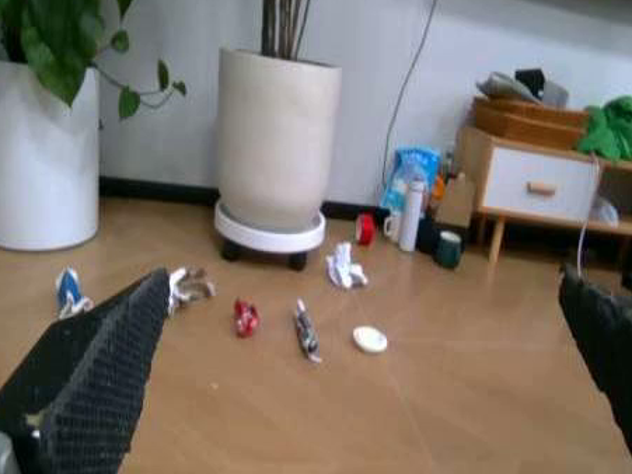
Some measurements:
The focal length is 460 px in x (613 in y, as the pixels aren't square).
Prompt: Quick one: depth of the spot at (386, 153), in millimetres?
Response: 1962 mm

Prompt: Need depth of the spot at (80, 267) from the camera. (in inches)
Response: 52.8 in

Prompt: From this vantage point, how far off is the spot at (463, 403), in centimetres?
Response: 108.2 cm

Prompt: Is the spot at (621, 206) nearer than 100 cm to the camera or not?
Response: no

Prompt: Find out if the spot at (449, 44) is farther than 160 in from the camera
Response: no

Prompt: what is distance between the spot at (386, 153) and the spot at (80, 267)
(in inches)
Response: 48.3 in

